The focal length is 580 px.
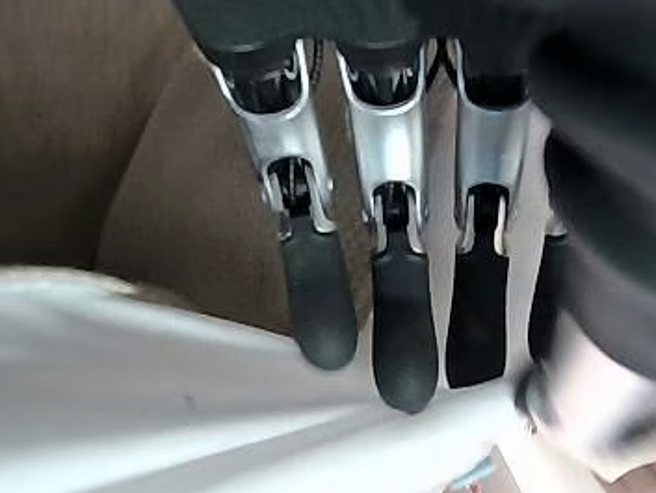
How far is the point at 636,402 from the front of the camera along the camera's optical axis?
12.5 centimetres

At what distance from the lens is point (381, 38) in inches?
4.05

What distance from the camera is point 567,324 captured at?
126mm

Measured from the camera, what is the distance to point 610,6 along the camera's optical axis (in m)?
0.072

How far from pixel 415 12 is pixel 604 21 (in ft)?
0.104

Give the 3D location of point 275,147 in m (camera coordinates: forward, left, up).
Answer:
(0.141, 0.011, 0.022)

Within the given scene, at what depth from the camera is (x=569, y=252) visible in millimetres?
113

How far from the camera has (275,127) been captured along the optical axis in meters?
0.139

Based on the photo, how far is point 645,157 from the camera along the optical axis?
0.079 metres

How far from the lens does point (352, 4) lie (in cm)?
10.0

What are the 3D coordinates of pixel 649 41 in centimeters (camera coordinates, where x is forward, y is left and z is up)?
(7.2, -3.9, 2.4)

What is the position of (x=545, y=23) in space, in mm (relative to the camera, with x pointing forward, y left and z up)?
(82, -30, 30)

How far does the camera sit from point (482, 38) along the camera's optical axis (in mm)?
95
